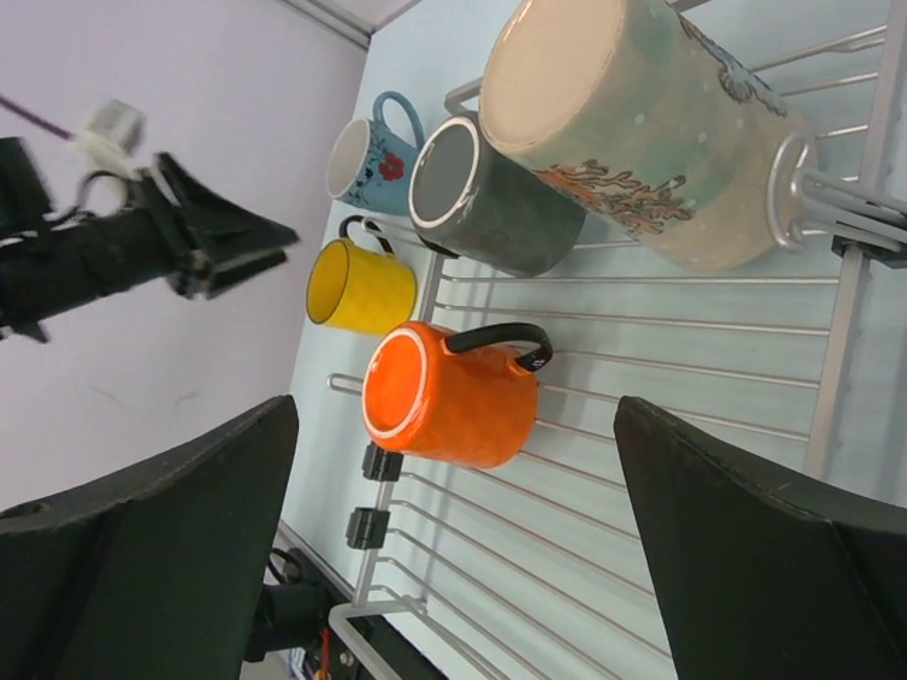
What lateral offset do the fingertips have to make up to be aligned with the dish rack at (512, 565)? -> Right 4.0 cm.
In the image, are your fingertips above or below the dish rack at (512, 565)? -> Above.
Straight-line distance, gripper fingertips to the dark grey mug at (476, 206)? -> ~19.7 cm.
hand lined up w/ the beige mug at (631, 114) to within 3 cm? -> Nope.
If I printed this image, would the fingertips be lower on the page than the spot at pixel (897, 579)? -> Nope.
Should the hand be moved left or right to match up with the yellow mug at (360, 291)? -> Left.
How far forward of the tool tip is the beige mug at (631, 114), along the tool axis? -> ~10.1 cm.
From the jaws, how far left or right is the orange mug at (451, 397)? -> Left 0.4 cm.
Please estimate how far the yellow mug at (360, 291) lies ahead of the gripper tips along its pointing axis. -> ~29.3 cm.
